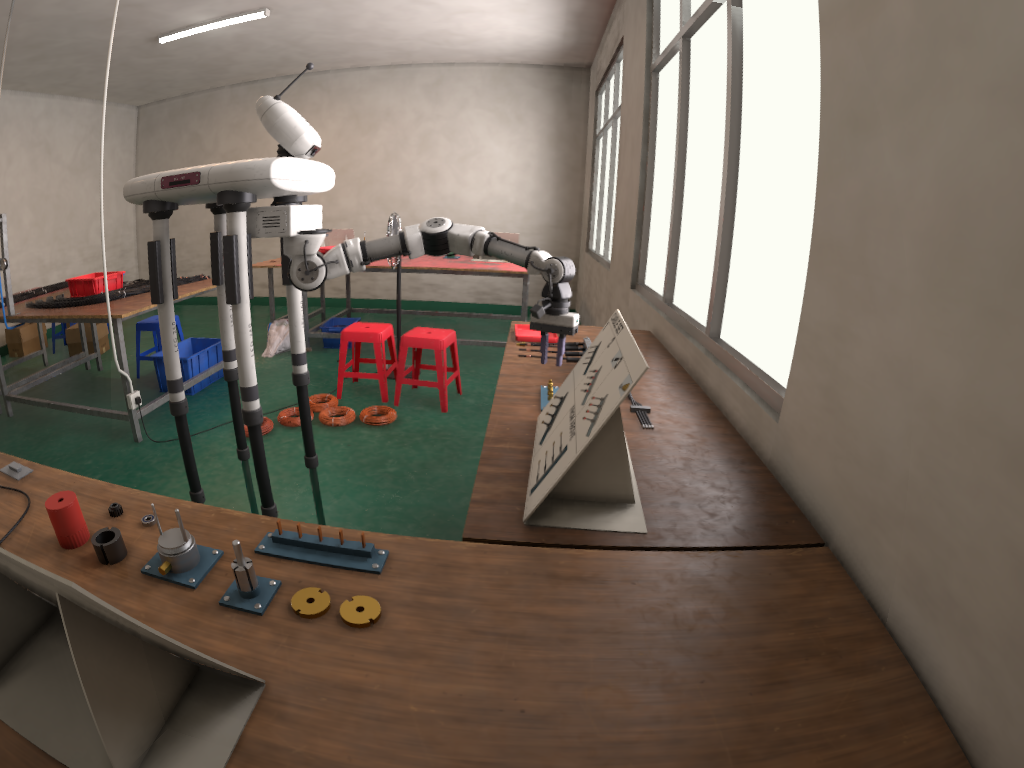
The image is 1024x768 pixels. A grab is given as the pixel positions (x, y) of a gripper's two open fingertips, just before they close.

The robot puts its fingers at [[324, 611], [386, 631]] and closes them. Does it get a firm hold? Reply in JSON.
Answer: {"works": false, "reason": "blocked"}

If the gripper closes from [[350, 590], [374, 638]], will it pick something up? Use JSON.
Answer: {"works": true}

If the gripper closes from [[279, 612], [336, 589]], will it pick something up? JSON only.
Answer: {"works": true}

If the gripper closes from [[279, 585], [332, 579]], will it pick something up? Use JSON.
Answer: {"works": false, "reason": "misses"}

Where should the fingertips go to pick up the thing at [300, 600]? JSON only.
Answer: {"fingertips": [[283, 609], [338, 598]]}

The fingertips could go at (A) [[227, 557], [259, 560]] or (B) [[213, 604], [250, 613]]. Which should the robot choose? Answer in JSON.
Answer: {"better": "A", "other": "misses"}

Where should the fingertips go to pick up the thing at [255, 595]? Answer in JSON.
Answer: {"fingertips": [[224, 557], [260, 564]]}

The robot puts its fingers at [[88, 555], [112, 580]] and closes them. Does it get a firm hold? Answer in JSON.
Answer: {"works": false, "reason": "slips"}

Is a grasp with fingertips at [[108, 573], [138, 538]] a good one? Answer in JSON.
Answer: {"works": false, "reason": "slips"}

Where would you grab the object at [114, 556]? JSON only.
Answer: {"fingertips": [[92, 559], [131, 544]]}

